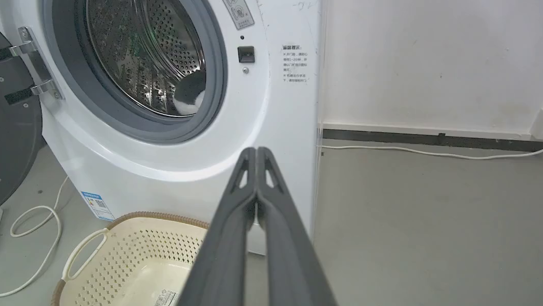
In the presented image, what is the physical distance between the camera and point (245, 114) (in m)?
0.391

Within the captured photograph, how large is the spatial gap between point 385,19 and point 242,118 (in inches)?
23.50

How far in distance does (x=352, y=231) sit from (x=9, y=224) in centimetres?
106.9

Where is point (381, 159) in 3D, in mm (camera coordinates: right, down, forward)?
(371, 21, 882)

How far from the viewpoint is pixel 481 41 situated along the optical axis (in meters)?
0.706

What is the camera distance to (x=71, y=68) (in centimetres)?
42.4

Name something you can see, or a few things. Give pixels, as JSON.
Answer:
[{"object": "white cable", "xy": [437, 153]}]

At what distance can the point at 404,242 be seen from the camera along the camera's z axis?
641 millimetres

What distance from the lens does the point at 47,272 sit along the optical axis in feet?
1.977

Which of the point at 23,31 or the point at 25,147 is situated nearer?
the point at 23,31

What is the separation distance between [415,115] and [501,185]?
30.8 centimetres

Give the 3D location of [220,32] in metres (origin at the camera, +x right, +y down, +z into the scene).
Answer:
(-0.070, -0.166, 0.330)

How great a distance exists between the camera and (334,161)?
0.893m

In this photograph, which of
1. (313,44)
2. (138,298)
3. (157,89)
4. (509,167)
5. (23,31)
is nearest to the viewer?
(313,44)

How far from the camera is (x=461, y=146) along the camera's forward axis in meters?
0.885

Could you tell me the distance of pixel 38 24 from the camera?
376 mm

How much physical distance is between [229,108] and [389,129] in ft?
2.327

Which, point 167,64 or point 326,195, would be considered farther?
point 326,195
